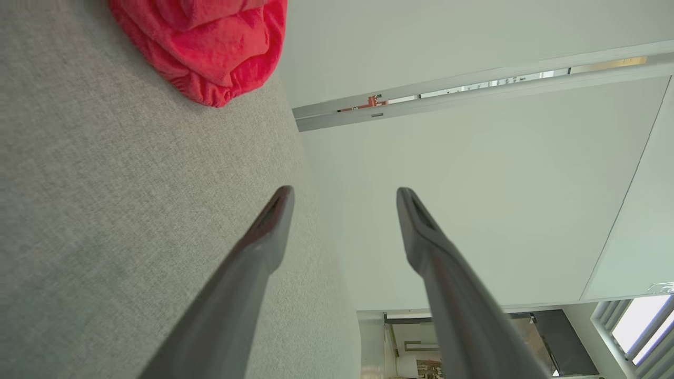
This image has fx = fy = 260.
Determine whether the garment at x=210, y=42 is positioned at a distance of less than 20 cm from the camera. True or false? True.
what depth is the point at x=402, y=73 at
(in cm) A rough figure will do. Approximately 65 cm.
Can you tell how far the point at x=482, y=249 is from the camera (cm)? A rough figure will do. Approximately 93 cm.
